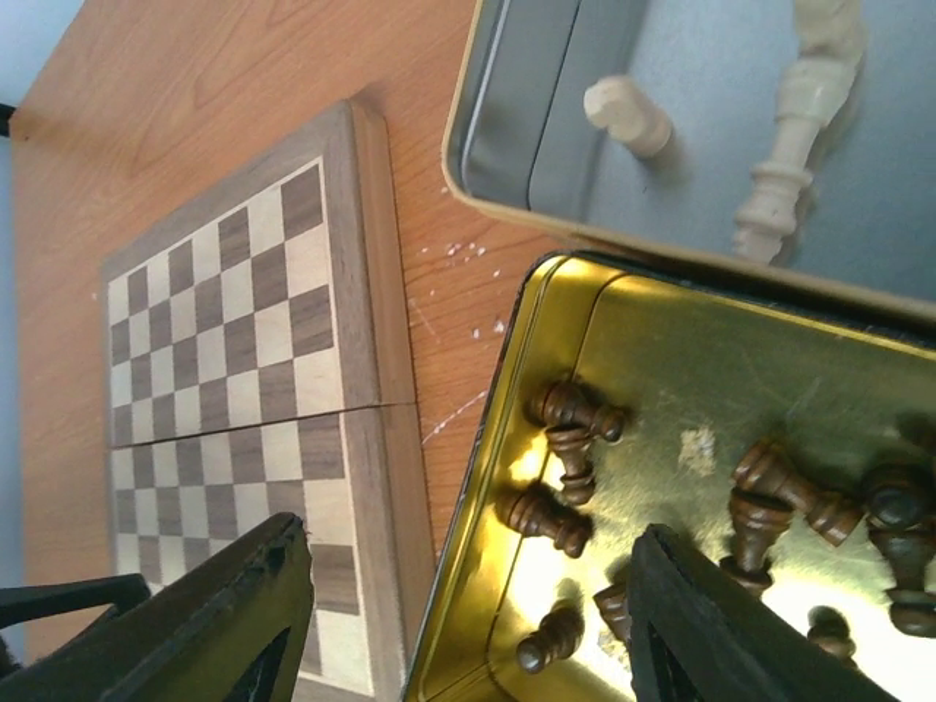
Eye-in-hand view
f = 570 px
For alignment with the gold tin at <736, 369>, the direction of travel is right.
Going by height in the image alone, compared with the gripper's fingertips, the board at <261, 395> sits higher.
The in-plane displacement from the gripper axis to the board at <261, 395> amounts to 0.11 m to the left and 0.08 m down.
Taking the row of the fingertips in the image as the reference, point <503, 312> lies above it.
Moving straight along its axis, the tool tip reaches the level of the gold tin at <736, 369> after 0.09 m.
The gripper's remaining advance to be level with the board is 0.18 m.
